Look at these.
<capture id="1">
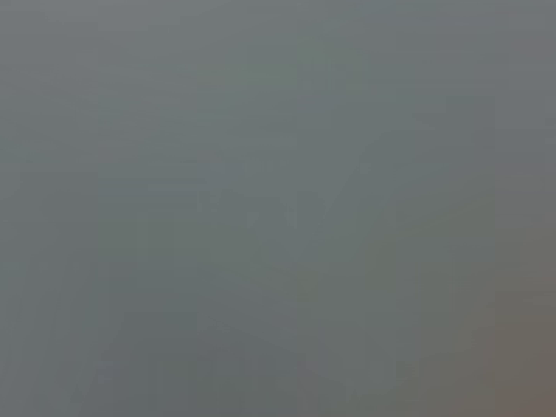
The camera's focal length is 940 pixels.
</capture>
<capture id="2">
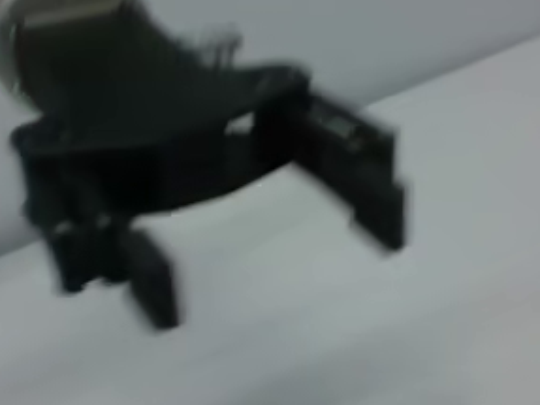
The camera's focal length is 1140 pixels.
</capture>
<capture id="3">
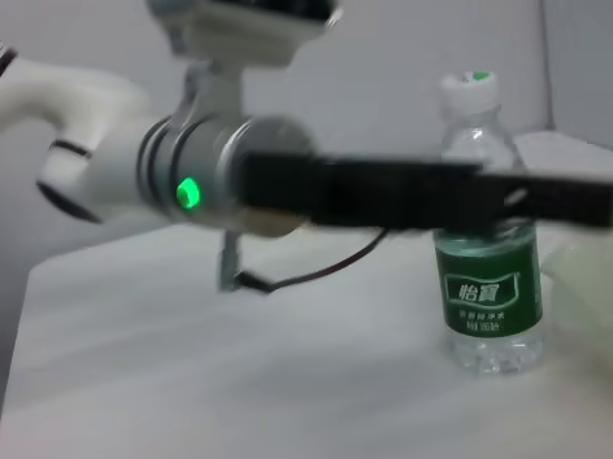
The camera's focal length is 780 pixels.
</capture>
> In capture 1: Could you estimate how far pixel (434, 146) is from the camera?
About 31.3 centimeters
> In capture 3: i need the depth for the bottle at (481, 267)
About 44.5 centimeters
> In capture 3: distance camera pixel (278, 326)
About 58.7 centimeters
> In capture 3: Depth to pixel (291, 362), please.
About 53.4 centimeters
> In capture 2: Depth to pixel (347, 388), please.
About 49.5 centimeters
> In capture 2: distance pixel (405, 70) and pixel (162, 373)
About 40.6 centimeters
